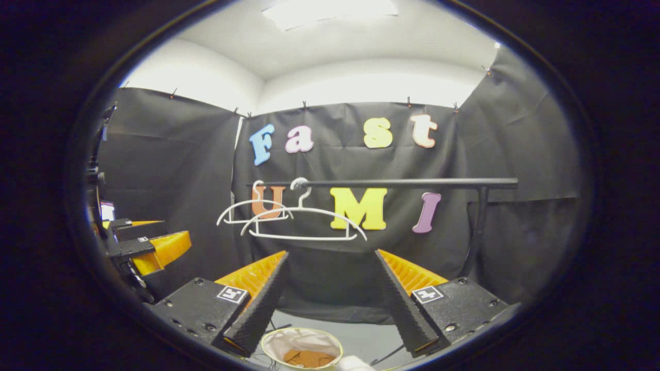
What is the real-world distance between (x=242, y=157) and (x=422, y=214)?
1452 millimetres

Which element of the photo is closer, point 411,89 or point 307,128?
point 307,128

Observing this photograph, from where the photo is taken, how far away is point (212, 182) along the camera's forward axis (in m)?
1.016

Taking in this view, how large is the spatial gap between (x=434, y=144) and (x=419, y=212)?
0.533 meters

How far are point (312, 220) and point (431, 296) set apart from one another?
97.4 cm

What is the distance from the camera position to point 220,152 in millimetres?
1098

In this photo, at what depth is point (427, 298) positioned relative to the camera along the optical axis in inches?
2.63

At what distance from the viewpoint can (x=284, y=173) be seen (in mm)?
1137

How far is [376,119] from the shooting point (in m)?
1.063

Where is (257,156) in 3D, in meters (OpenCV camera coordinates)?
(-0.599, -0.300, 1.225)

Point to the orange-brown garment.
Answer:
(308,357)

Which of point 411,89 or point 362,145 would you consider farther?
point 411,89

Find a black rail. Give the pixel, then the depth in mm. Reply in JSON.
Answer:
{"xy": [392, 183], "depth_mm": 281}

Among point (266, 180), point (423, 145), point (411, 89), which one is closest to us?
point (423, 145)

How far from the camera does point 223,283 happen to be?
0.273 ft

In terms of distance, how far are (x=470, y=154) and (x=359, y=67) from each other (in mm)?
1966

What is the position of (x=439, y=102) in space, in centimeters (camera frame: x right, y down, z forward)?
(90.6, -82.4, 98.6)

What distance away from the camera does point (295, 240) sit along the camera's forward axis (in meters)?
1.019

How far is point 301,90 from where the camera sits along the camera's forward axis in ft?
5.960
